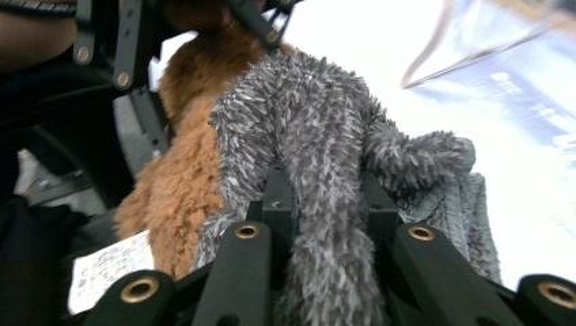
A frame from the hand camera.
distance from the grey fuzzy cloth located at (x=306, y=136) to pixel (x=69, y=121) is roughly 42.6 cm
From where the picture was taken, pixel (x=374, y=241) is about 7.5 cm away.
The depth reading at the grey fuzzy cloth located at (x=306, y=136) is 9.3 cm.
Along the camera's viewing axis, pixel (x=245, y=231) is 7.2 cm out.
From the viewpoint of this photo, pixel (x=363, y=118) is 10.0 cm away.
